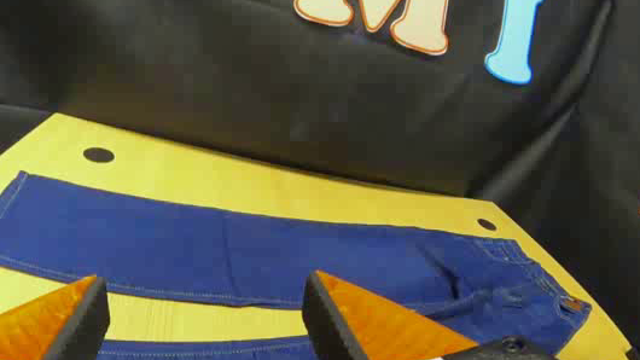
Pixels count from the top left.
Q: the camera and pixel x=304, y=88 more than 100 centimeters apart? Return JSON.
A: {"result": false}
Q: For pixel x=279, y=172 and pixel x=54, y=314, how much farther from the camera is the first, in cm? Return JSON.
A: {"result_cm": 69.2}
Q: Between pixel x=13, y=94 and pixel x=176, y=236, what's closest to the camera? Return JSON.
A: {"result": "pixel x=176, y=236"}
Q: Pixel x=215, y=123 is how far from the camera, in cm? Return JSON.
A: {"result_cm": 72.5}
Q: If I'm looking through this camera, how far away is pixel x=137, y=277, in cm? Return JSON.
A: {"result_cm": 35.3}
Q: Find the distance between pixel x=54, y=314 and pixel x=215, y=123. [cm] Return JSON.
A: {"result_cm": 66.6}
